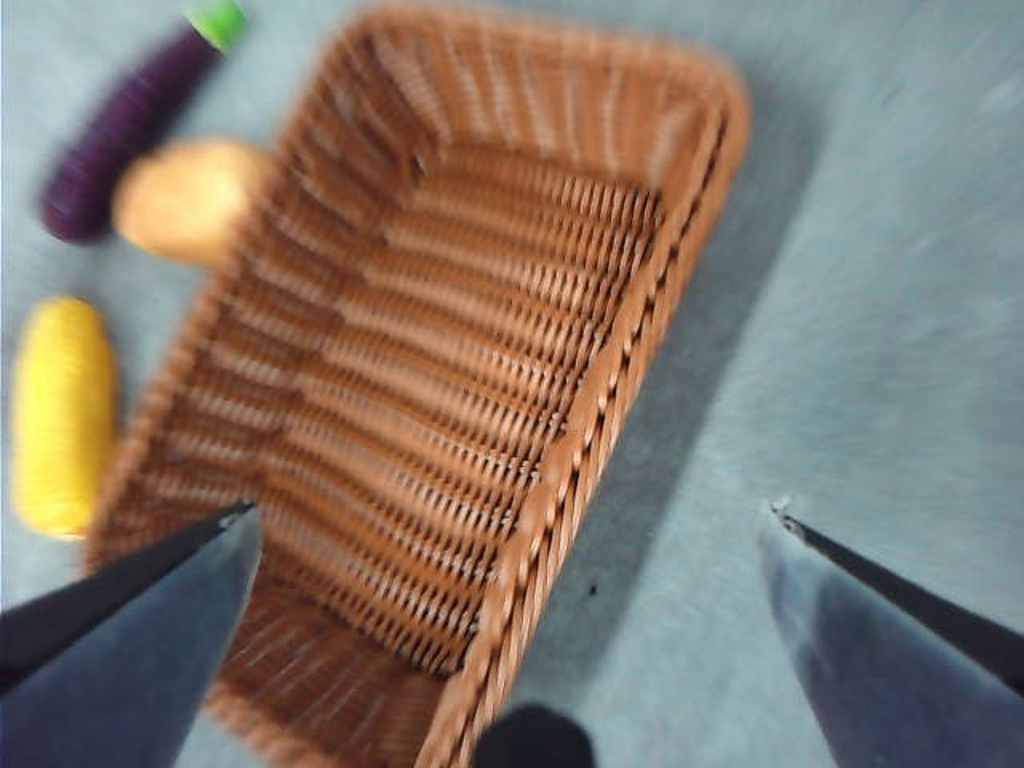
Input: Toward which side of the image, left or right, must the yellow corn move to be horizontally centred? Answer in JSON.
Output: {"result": "right"}
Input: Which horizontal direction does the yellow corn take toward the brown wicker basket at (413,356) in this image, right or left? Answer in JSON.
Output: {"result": "right"}
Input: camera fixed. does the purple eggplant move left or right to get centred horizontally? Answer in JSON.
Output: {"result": "right"}
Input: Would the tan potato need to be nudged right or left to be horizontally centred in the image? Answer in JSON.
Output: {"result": "right"}
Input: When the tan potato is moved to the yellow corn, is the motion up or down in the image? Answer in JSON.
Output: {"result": "down"}
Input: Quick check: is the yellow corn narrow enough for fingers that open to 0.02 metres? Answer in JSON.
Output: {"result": false}
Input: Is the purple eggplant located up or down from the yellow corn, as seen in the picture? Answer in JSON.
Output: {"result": "up"}
